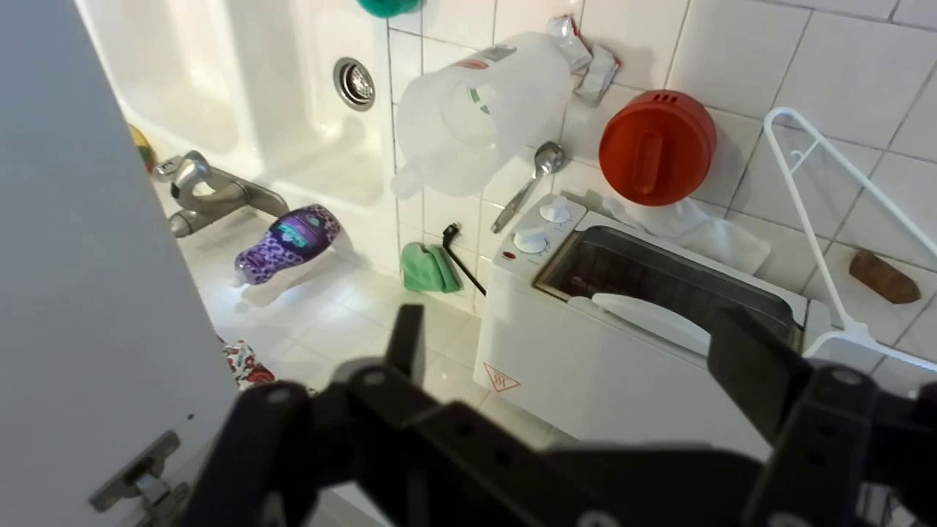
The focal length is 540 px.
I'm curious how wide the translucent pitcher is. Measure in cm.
about 11.6 cm

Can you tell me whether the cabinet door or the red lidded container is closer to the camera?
the cabinet door

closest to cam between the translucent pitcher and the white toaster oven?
the translucent pitcher

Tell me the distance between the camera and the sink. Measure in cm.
about 121.0 cm

